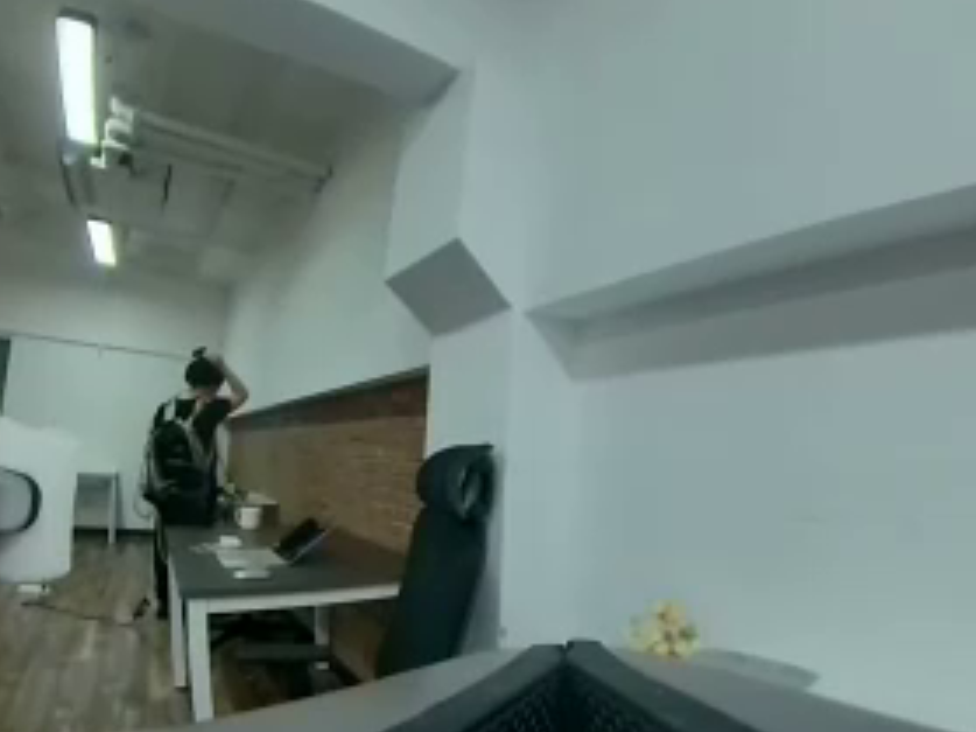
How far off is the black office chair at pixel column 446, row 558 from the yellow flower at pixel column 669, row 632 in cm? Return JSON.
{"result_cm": 46.5}

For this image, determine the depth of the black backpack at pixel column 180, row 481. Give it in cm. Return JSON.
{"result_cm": 229.4}

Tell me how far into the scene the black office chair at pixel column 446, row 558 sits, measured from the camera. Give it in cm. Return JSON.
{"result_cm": 103.5}

